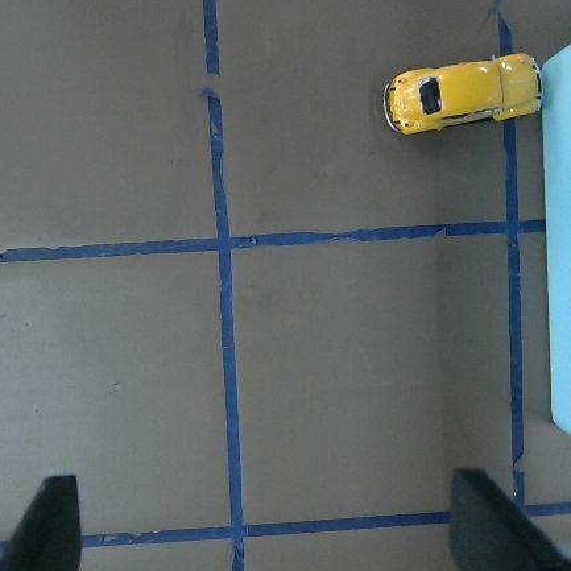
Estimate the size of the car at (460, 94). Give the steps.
True size: about 11.8 cm
Edge pixels: (385, 106), (539, 82)
Size in the image = sqrt((539 - 385)^2 + (106 - 82)^2) = 156 px
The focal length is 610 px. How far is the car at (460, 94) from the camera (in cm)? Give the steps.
Depth = focal length * true size / size in the image = 610 * 11.8 / 156 = 46.1 cm
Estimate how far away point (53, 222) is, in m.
0.49
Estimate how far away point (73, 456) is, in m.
0.50
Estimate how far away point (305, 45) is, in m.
0.49
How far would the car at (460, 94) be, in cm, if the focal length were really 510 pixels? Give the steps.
Depth = focal length * true size / size in the image = 510 * 11.8 / 156 = 38.6 cm
